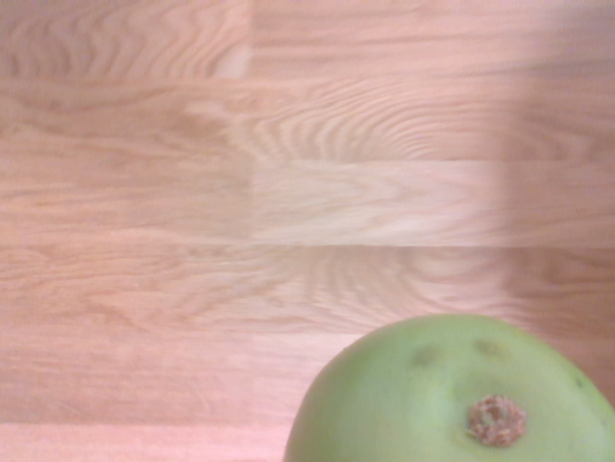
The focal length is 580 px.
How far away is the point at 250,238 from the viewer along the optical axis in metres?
0.344

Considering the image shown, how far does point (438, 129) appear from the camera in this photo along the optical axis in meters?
0.333

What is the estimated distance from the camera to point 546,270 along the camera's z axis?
0.324 m

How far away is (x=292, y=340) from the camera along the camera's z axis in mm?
336

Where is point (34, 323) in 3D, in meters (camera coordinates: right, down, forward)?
(-0.160, 0.057, 0.343)

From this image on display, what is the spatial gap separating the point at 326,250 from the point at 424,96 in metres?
0.104

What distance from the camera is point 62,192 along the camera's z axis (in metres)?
0.347

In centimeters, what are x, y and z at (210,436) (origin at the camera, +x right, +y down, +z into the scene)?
(-5.6, 12.1, 33.7)

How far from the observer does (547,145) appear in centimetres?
32.7

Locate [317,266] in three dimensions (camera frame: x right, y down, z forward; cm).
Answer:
(0.5, 2.4, 33.7)

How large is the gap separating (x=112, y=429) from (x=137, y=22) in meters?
0.238

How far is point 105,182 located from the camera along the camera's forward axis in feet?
1.148

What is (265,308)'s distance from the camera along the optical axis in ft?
1.110

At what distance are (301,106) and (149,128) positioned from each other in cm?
9.2

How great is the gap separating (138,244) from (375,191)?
0.143 meters

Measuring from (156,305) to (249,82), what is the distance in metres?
0.142

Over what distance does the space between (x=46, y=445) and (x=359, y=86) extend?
27.4 centimetres

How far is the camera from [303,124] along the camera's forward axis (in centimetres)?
34.7
